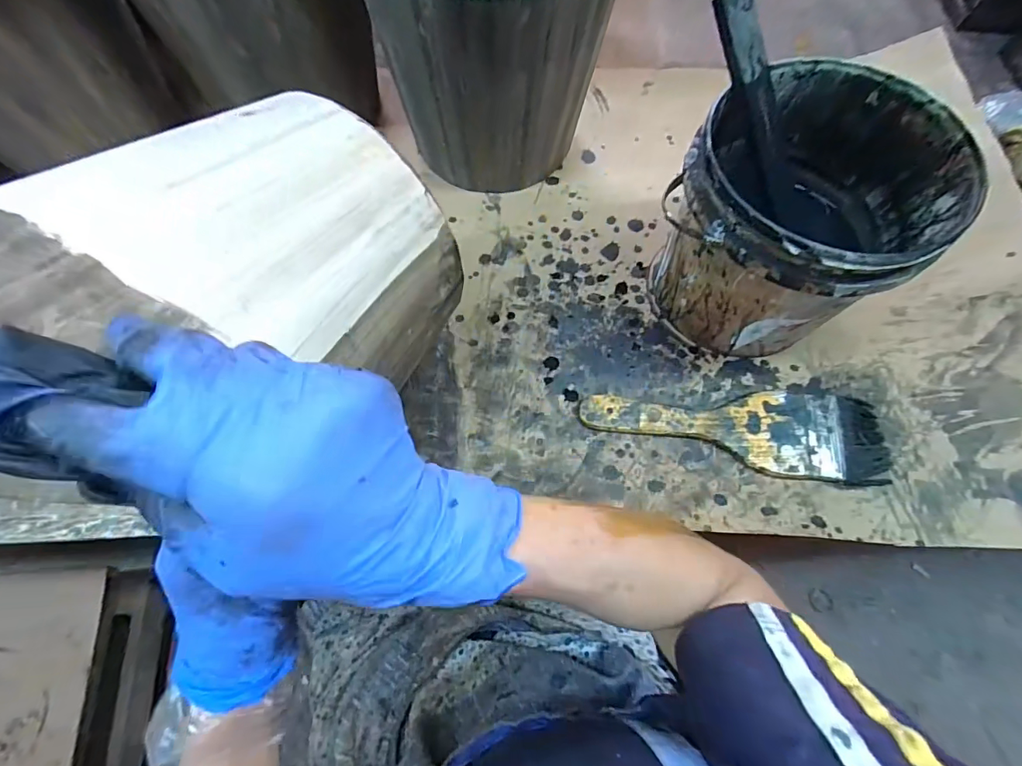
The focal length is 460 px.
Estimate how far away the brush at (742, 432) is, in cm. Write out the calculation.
Edges: (577, 412), (889, 449)
Physical size across the view ≈ 27.4 cm
Size in the image = √((889 - 577)² + (449 - 412)²) = 314 px
Depth = focal length × physical size / size in the image = 460 × 27.4 / 314 = 40.1 cm
